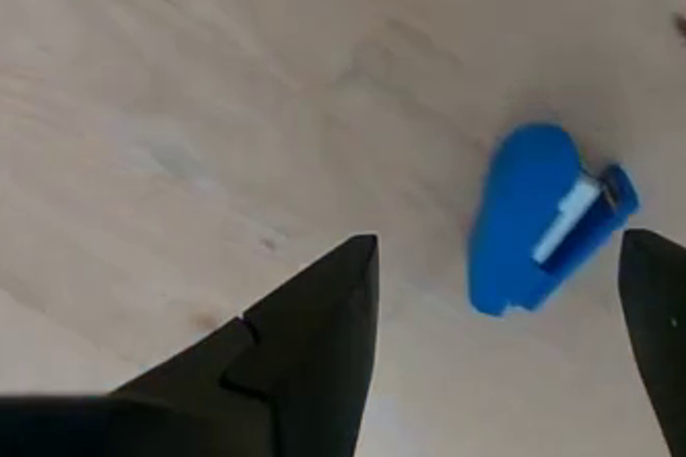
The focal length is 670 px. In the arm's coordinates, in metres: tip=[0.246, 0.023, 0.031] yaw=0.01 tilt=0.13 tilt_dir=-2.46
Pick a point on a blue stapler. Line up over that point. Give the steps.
Blue stapler: at (557, 208)
Spot straight below the gripper: (500, 179)
Gap right in the picture ≈ 0.011 m
Gap up in the picture ≈ -0.002 m
Picture right, in the arm's axes = (cos(yaw), sin(yaw)) = (cos(0.01), sin(0.01)) = (1.000, 0.010)
Picture up, in the arm's axes = (-sin(yaw), cos(yaw)) = (-0.010, 1.000)
Move = gap right · picture right + gap up · picture up = 0.011 · (1.000, 0.010) + (-0.002) · (-0.010, 1.000) = (0.011, -0.002) m
Target = tip + move = (0.246, 0.023) + (0.011, -0.002) = (0.257, 0.021) m
Distance to move = √(0.011² + (-0.002)²) = 0.011 m
Lined up already (within 0.02 m)? 0.011 < 0.02, so yes
